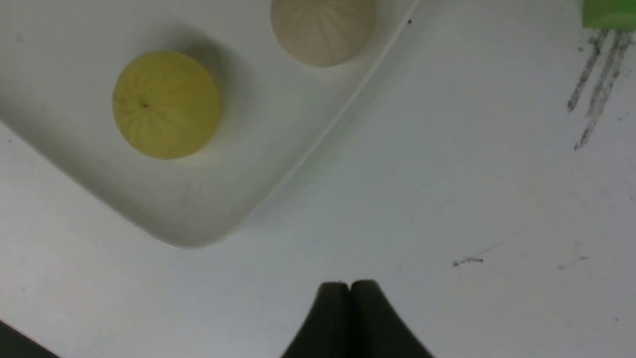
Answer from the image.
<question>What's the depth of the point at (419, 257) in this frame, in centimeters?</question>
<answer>29.9 cm</answer>
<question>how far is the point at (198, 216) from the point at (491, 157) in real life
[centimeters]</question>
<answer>16.9 cm</answer>
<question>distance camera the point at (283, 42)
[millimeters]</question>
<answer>265 mm</answer>
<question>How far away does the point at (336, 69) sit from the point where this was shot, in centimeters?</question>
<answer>28.8 cm</answer>
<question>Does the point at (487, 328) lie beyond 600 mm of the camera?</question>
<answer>No</answer>
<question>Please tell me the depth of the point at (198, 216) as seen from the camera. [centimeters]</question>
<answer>30.7 cm</answer>
